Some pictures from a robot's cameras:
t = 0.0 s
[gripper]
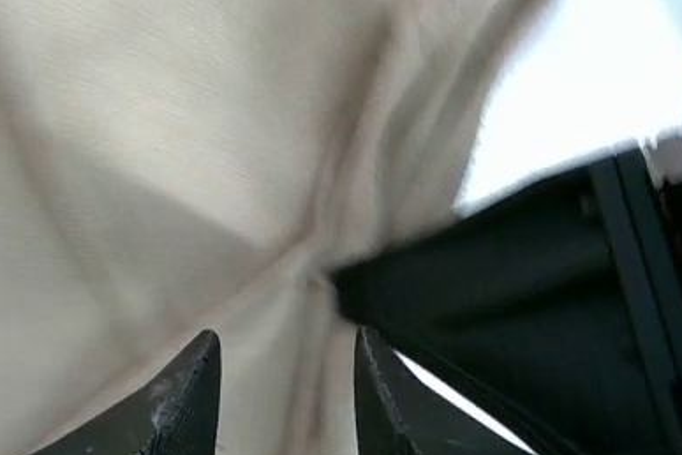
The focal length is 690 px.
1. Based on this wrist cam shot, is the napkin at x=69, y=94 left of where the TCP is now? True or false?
True
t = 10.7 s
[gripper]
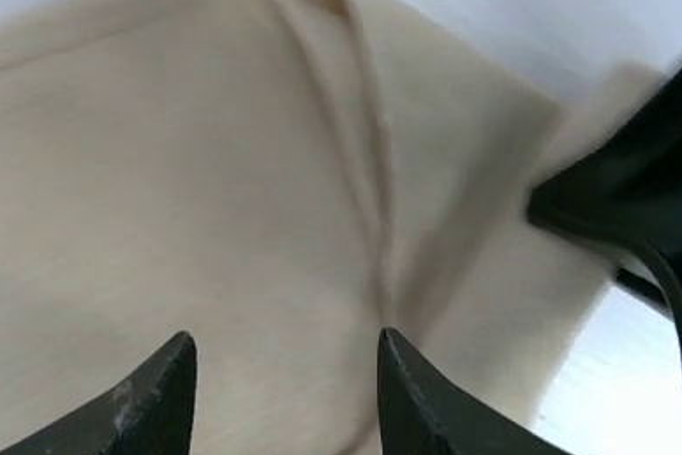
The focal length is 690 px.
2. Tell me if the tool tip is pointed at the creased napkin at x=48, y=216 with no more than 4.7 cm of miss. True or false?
False
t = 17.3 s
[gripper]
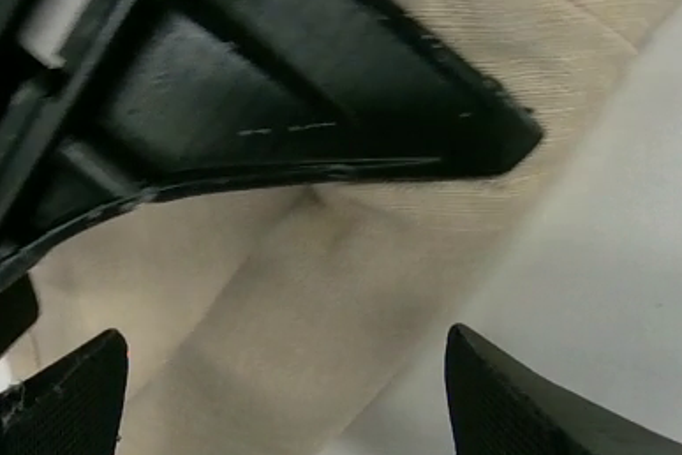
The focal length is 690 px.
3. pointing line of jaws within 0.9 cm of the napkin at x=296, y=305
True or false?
False
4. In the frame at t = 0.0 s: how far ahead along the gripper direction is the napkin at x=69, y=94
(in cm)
Roughly 3.7 cm
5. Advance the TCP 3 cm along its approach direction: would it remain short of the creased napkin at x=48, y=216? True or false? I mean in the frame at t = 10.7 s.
True
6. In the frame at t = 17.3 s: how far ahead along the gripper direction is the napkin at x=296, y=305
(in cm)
Roughly 2.3 cm
